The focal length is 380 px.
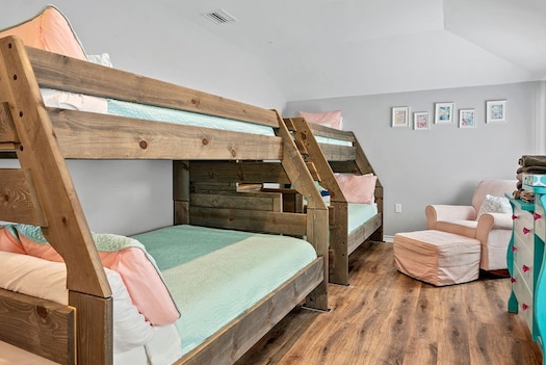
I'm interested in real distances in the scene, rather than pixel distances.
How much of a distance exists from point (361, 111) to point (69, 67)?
428cm

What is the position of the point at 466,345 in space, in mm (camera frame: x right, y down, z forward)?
(1111, 935, 2246)

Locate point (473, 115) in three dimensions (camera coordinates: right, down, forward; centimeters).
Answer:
(235, -78, 447)

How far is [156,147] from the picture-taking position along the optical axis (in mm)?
1501

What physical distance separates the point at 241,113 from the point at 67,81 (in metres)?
1.07

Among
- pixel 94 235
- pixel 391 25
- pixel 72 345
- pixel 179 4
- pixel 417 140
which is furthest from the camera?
pixel 417 140

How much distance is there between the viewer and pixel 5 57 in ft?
3.39

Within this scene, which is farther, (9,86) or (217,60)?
(217,60)

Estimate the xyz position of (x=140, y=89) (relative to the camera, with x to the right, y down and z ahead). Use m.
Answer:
(-0.51, -0.36, 1.46)

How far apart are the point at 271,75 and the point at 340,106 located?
1.02 meters

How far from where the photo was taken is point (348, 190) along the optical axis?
4.61m

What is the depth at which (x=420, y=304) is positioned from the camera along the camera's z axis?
288 centimetres

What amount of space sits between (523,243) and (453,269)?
1106 millimetres

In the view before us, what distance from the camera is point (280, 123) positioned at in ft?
8.50

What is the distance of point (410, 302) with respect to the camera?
292cm

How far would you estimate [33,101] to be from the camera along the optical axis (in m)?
1.01

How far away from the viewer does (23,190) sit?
1.04 meters

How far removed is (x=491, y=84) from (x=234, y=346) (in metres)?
4.22

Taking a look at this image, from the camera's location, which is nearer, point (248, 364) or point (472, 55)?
point (248, 364)

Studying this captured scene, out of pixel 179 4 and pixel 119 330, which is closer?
pixel 119 330

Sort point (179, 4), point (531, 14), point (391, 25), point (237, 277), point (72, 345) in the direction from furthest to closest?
point (391, 25), point (179, 4), point (531, 14), point (237, 277), point (72, 345)

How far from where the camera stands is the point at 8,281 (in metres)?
1.14

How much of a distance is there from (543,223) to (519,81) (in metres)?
3.13
